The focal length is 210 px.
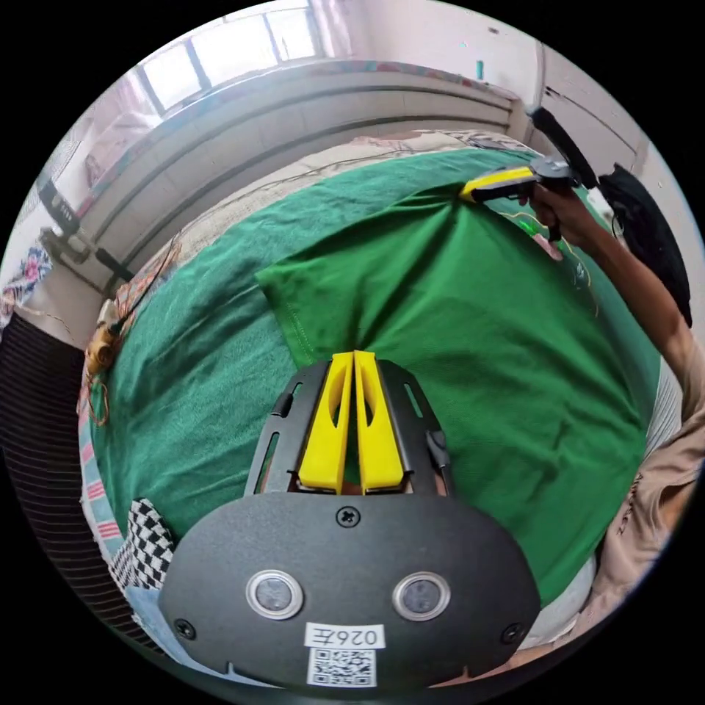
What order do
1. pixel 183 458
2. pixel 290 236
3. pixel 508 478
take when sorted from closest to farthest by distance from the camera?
pixel 508 478
pixel 183 458
pixel 290 236

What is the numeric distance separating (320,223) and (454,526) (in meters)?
0.33

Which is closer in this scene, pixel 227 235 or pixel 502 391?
pixel 502 391

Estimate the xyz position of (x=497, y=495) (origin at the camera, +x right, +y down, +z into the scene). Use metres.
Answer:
(0.126, 0.120, 0.132)

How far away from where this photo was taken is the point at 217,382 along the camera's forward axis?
21.7 cm

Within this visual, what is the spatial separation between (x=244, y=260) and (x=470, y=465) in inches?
13.92

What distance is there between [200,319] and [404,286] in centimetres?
26.5

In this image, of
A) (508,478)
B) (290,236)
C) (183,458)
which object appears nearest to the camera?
(508,478)

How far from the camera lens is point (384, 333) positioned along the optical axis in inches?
7.97

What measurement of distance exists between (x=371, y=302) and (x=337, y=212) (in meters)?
0.17

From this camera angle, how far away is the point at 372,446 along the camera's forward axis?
0.07 meters

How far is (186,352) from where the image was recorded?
22.7cm

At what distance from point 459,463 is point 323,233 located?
0.31m

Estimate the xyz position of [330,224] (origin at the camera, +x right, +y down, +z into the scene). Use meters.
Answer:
(-0.035, -0.190, 0.255)

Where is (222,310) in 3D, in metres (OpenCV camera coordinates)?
(-0.176, -0.064, 0.237)

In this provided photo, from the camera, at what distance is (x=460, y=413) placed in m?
0.16

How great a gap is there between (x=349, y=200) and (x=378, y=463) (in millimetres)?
344

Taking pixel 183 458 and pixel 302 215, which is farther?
pixel 302 215

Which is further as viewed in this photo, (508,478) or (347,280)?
(347,280)

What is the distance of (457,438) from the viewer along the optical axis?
153 millimetres

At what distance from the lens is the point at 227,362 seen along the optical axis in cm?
22.6

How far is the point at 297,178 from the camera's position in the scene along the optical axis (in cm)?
34.2

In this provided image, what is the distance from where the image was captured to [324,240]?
249mm
